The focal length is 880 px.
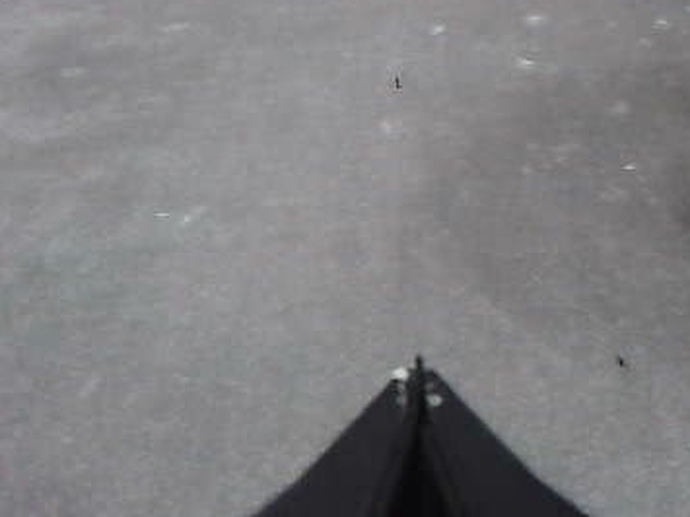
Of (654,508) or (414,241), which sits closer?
(654,508)

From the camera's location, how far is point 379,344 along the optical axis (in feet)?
1.063

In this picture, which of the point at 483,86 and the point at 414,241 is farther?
the point at 483,86

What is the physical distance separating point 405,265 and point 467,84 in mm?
176

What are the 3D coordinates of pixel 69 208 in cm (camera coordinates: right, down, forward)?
(-13.3, -2.4, 43.9)

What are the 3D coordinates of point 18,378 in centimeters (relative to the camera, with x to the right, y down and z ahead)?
(-11.9, 4.4, 33.8)

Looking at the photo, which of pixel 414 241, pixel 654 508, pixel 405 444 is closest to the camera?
pixel 405 444

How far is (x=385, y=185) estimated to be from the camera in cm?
41.7

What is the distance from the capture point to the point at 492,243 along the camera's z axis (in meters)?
0.366

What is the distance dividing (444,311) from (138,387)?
114 millimetres

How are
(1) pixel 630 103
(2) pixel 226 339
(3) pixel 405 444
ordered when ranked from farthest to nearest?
(1) pixel 630 103 → (2) pixel 226 339 → (3) pixel 405 444

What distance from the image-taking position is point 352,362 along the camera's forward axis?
318mm

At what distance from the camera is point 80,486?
0.951 ft

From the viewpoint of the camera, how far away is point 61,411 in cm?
32.0

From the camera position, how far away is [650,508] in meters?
0.251

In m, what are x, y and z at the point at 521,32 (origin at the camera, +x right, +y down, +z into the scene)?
(0.113, -0.145, 0.552)

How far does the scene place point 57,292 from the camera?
0.381 metres

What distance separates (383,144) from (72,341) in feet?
0.598

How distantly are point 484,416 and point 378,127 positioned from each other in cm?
22.0

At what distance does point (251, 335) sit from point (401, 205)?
101 millimetres

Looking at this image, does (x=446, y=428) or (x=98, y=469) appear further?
(x=98, y=469)

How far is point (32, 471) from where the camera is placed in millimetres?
299

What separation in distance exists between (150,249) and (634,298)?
208 mm
